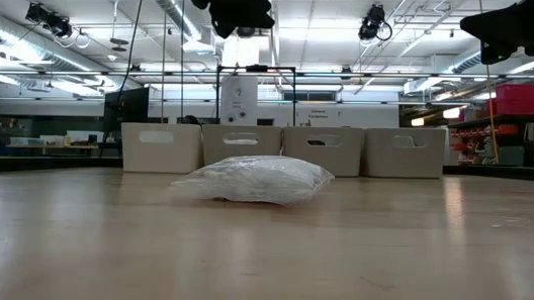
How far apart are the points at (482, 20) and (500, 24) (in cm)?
1.8
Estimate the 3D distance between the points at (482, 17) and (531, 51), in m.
0.09
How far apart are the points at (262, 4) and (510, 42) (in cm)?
29.7
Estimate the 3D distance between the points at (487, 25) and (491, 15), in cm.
1.2
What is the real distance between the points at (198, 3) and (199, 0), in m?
0.006
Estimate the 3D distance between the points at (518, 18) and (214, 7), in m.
0.35
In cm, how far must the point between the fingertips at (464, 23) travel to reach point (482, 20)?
1.8
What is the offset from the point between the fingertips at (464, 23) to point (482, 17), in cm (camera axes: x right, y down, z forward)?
1.5, -0.4, -1.0
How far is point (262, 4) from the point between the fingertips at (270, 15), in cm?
2.3
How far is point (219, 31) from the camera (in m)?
0.46
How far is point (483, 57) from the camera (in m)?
0.47
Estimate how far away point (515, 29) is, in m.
0.36
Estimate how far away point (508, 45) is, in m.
0.39
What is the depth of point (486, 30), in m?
0.37
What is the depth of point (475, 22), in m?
0.38
